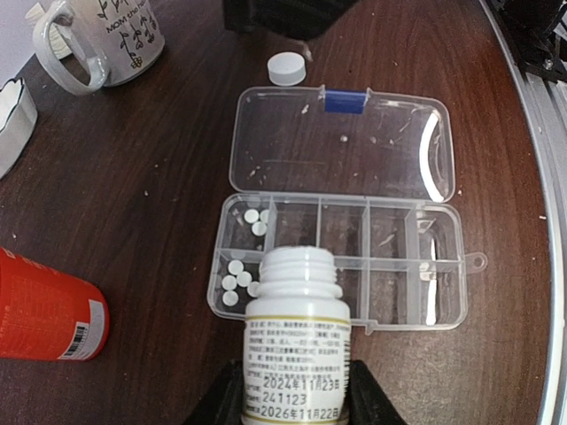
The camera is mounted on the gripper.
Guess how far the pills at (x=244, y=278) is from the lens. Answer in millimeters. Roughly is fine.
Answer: About 154 mm.
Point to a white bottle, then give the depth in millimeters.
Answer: (x=297, y=336), 75 mm
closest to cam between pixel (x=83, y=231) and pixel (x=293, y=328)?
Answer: Pixel (x=293, y=328).
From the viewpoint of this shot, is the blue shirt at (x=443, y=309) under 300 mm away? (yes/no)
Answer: There isn't a blue shirt in this view.
